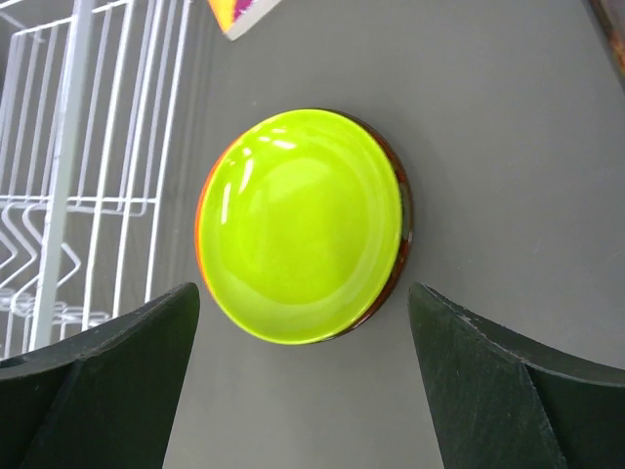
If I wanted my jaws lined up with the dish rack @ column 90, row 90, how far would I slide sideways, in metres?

0.231 m left

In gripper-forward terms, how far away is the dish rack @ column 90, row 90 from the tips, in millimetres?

approx. 299 mm

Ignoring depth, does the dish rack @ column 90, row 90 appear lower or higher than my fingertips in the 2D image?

higher

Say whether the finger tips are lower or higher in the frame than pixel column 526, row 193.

lower

